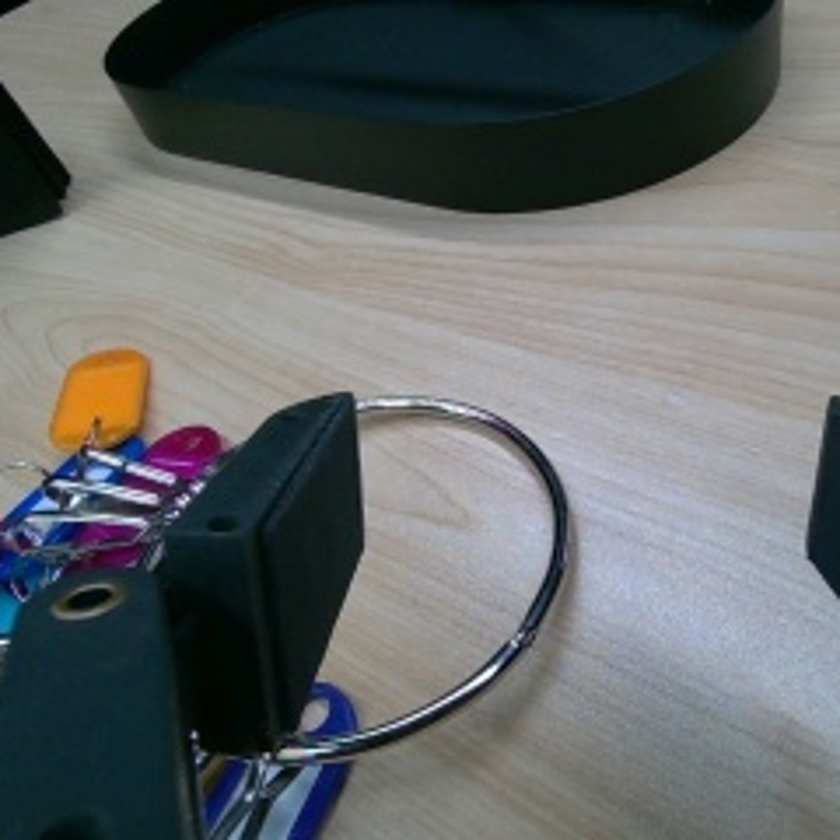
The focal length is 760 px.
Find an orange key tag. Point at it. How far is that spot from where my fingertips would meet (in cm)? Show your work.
Where the fingertips would meet: pixel (583, 463), depth ≈ 11.2 cm
Orange key tag: pixel (106, 386), depth ≈ 20.4 cm
Forward = object depth - fingertip depth = 20.4 - 11.2 = 9.2 cm
Right of the fingertips ≈ -12.1 cm
Down from the fingertips ≈ -1.5 cm
Straight-line distance = sqrt(forward^2 + right^2 + down^2) = sqrt(9.2^2 + (-12.1)^2 + (-1.5)^2) = 15.3 cm
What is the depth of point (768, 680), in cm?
12.5
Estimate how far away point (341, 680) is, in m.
0.140
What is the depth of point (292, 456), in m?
0.082
